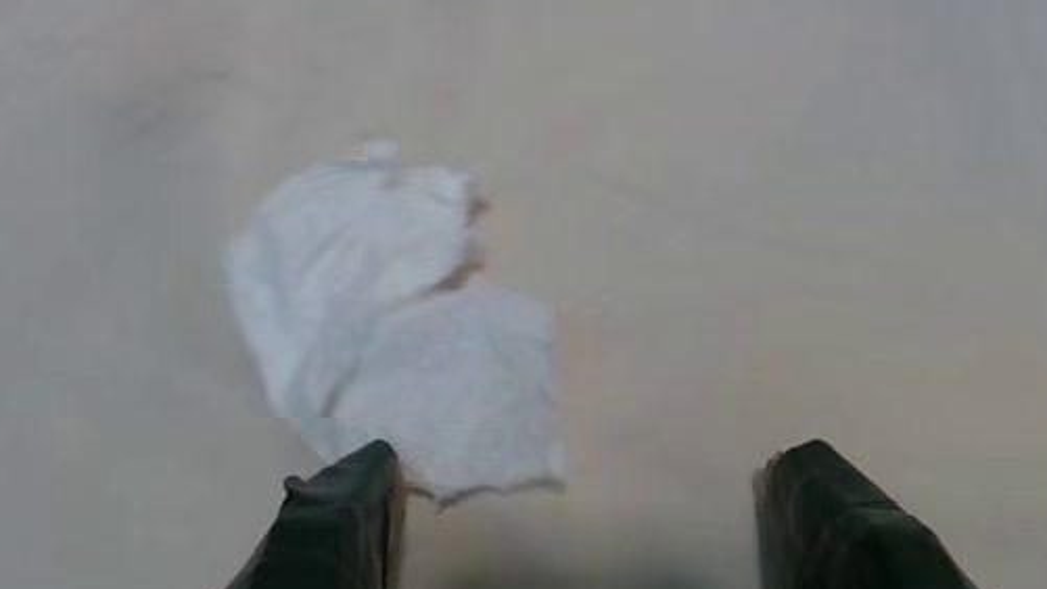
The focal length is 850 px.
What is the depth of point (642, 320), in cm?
12.0
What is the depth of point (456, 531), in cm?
10.3
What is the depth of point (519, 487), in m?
0.106
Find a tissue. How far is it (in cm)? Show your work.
Location: (387, 333)
Opposite edges: (268, 394), (515, 292)
Size in the image = √((515 − 268)² + (394 − 292)²) = 267 px
Physical size ≈ 3.8 cm
Depth = focal length × physical size ÷ size in the image = 850 × 3.8 ÷ 267 = 12.1 cm
